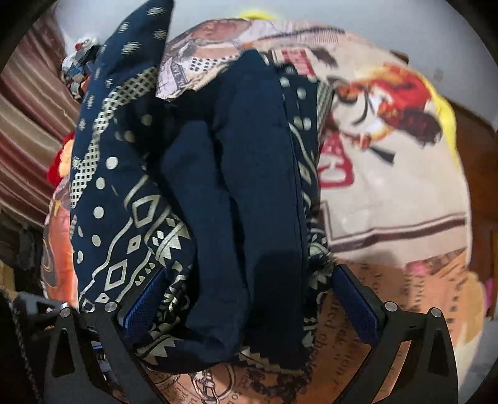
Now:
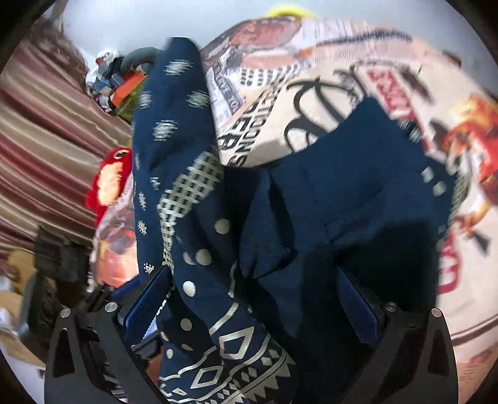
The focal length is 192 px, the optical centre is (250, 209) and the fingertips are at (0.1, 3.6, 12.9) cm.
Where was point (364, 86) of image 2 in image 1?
[274, 59]
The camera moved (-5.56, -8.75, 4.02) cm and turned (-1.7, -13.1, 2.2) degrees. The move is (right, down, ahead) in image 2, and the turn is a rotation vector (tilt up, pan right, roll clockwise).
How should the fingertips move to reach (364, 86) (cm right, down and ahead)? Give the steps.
Same point in image 1: (274, 59)
Lens distortion: too large to triangulate
Depth ~ 15.5 cm
Right of the camera ~ 12.8 cm
Down from the camera ~ -14.0 cm
Offset = (right, down, depth) - fingertips = (12.8, -14.0, 15.5) - (0.1, 3.6, 12.9) = (12.7, -17.6, 2.6) cm
Between the fingers? no
